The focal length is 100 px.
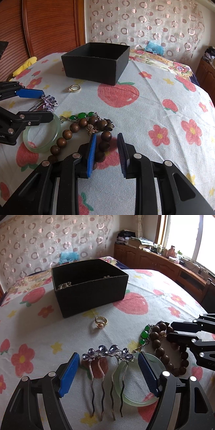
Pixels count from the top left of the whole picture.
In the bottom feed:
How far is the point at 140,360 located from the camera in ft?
0.34

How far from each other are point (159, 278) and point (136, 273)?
0.10m

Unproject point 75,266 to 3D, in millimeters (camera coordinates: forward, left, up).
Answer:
(217, 79, 140)

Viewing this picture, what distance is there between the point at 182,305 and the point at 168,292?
63mm

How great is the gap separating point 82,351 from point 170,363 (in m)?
0.12

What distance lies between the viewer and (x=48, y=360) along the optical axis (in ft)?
0.38

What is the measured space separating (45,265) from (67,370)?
2.10 meters

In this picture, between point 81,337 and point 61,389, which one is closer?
point 61,389

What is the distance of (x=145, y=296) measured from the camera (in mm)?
226

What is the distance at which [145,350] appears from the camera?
0.14 meters

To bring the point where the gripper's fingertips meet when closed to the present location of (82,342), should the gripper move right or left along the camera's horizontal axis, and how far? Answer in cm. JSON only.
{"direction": "left", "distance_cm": 3.8}

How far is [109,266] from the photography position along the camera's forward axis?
8.04 inches

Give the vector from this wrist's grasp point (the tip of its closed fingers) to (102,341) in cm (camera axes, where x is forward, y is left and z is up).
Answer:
(1.4, 0.8, 1.4)

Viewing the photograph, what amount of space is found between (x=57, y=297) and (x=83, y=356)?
0.09m

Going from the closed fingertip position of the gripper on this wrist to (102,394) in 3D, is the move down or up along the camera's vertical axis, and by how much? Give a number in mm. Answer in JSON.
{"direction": "down", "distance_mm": 41}

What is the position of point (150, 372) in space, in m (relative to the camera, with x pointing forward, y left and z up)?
(0.073, -0.037, -0.042)

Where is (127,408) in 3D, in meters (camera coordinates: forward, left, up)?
(0.084, -0.023, -0.098)

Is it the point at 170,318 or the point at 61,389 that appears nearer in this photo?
the point at 61,389

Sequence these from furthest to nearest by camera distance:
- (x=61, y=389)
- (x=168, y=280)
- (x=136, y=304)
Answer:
(x=168, y=280), (x=136, y=304), (x=61, y=389)

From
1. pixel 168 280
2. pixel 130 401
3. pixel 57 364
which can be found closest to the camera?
pixel 130 401

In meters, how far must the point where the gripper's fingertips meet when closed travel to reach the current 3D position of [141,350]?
0.05

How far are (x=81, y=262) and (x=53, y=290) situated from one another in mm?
103

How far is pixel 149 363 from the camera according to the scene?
84 millimetres

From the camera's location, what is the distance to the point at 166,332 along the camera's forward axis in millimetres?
155

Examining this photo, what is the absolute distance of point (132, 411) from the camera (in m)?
0.08

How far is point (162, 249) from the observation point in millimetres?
1201

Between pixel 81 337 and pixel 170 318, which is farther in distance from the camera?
pixel 170 318
